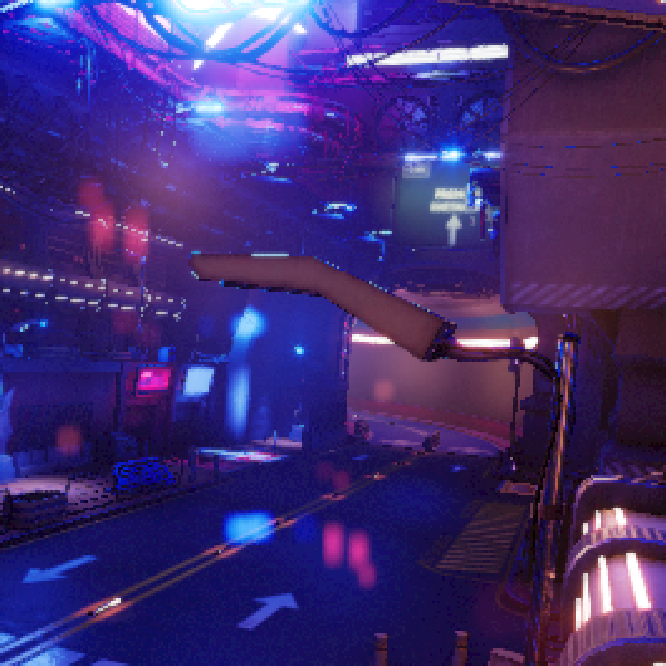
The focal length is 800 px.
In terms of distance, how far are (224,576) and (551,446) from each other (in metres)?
17.8

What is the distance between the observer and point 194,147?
2782 centimetres

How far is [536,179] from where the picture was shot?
19477mm

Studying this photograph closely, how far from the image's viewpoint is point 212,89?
164 feet

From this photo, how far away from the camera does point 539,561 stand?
3.64 meters

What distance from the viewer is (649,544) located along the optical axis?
450cm

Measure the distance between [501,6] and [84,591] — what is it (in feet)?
55.0

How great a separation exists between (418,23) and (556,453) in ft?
187

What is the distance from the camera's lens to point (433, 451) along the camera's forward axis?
2145 inches

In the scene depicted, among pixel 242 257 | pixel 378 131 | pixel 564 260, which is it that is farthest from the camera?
pixel 378 131

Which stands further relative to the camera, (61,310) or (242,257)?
(61,310)

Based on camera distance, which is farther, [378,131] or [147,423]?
[378,131]

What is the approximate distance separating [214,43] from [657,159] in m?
43.0

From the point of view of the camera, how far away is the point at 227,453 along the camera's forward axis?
4419 centimetres

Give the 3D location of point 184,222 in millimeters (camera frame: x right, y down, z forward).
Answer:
(-6313, -4433, 33452)

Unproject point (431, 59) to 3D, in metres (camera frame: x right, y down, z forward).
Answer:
(5.73, -16.79, 53.28)

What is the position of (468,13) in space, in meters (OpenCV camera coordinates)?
(9.06, -22.03, 60.54)

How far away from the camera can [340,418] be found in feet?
177

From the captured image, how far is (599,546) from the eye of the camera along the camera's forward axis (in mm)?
4571

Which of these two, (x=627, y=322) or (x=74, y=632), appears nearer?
(x=74, y=632)

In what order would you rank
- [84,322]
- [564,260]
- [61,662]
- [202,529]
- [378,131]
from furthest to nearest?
[378,131]
[84,322]
[202,529]
[564,260]
[61,662]

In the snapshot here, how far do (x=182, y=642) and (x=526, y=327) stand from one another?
53.6 meters

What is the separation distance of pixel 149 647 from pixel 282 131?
3493 centimetres
